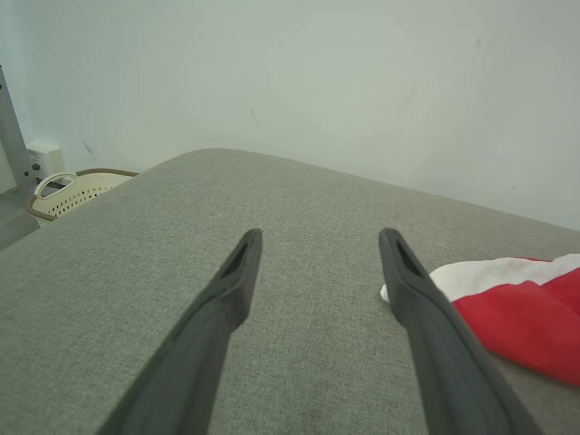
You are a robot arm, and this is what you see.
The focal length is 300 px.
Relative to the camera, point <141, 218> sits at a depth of 30.2 centimeters.
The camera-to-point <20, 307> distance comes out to 20.6 centimeters.
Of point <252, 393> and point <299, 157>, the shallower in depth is point <252, 393>.
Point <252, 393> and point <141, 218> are 21.0 centimeters apart.
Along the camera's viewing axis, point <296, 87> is 58.8 centimeters out.
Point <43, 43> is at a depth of 67.6 centimeters.
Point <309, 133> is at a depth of 61.9 centimeters.
